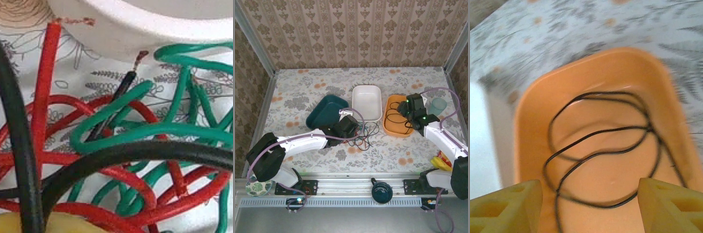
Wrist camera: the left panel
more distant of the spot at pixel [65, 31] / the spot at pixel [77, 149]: The spot at pixel [65, 31]
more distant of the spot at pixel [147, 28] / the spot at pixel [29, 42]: The spot at pixel [29, 42]
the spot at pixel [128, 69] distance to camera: 19 cm
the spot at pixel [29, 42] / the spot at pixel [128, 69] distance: 4 cm
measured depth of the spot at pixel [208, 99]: 19 cm
